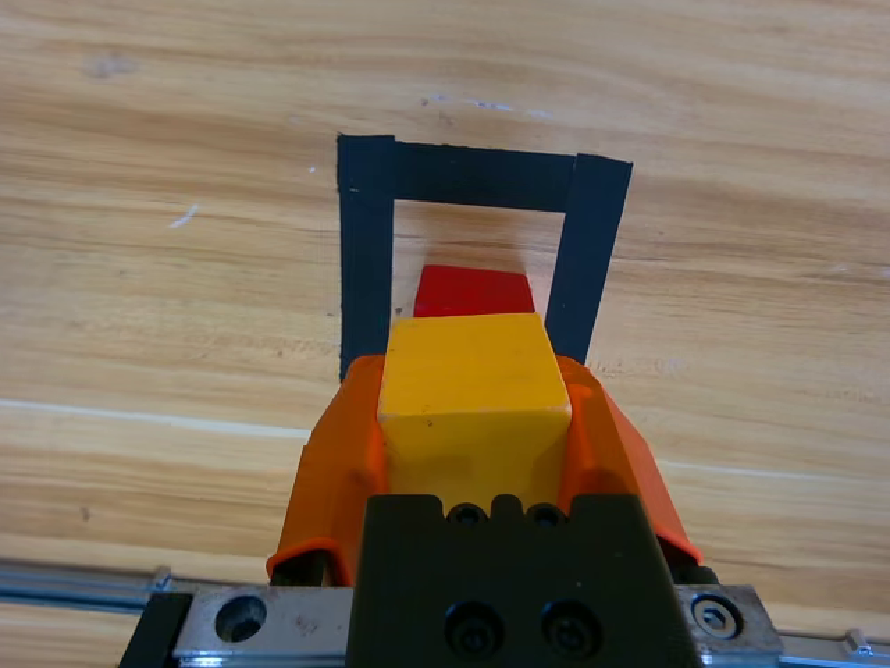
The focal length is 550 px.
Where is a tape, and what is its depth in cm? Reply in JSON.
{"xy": [365, 266], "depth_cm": 21.0}
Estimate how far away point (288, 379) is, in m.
0.237
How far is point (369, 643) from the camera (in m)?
0.063
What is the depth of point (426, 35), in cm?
17.1
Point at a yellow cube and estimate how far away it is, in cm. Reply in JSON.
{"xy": [473, 368], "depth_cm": 12.3}
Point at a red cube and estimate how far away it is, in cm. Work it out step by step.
Pixel: (473, 292)
Endpoints: (417, 290), (530, 290)
Size in pixels = 530 - 417 = 113 px
Real size ≈ 4.1 cm
Depth = focal length × real size / size in pixels = 550 × 4.1 / 113 = 20.0 cm
